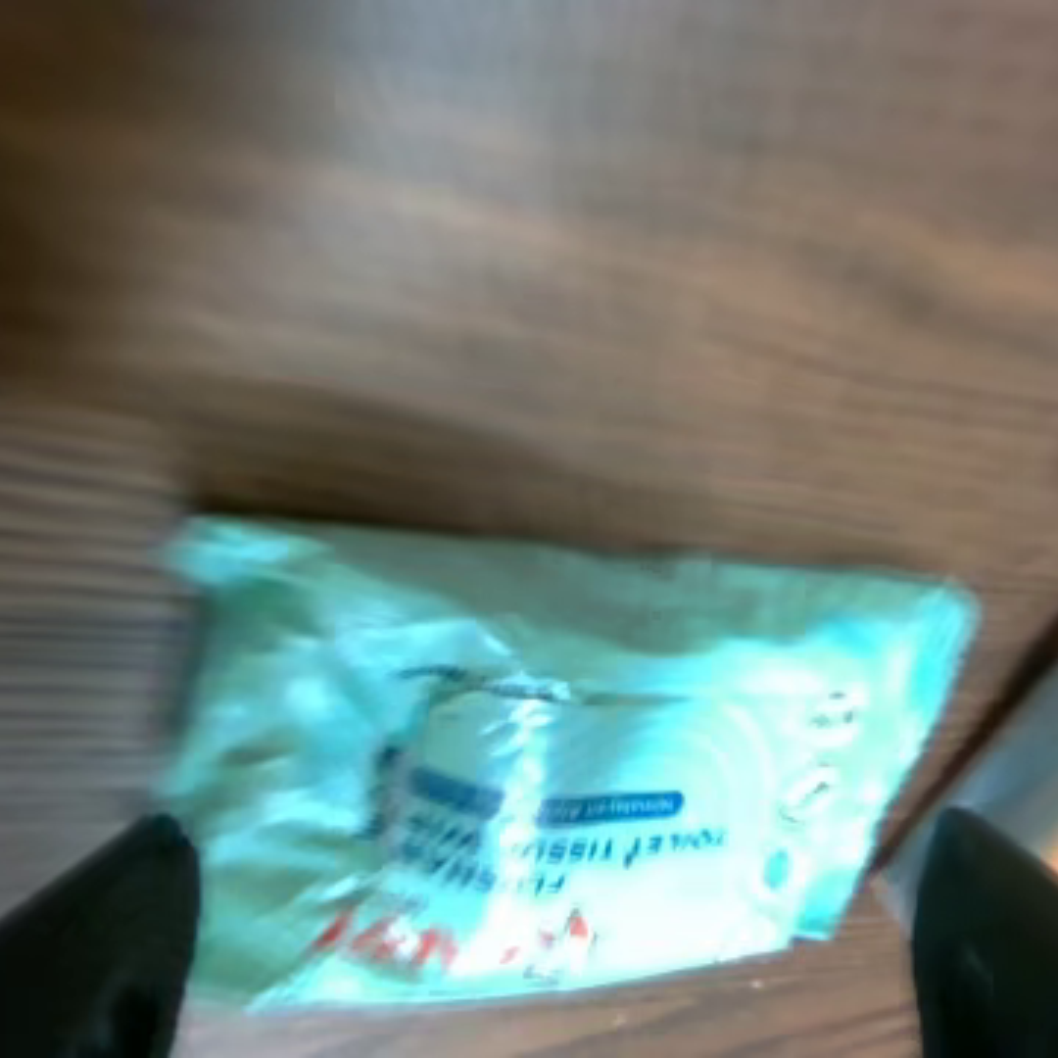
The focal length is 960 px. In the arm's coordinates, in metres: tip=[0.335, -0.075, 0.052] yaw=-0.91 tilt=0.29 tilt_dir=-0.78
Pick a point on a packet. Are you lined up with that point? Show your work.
Packet: pixel (545, 759)
Going straight down, the gripper lands at: (445, 681)
Gap right in the image ≈ 0.013 m
Gap up in the image ≈ -0.014 m
Image right, in the arm's axes = (cos(yaw), sin(yaw)) = (cos(-0.91), sin(-0.91)) = (0.614, -0.790)
Image up, in the arm's axes = (-sin(yaw), cos(yaw)) = (0.790, 0.614)
Move = gap right * image right + gap up * image up = 0.013 * (0.614, -0.790) + (-0.014) * (0.790, 0.614) = (-0.003, -0.019) m
New position = tip + move = (0.335, -0.075) + (-0.003, -0.019) = (0.332, -0.094) m
Length of the move = sqrt((-0.003)^2 + (-0.019)^2) = 0.019 m
Lined up (within 0.02 m)? 0.019 < 0.02, so yes
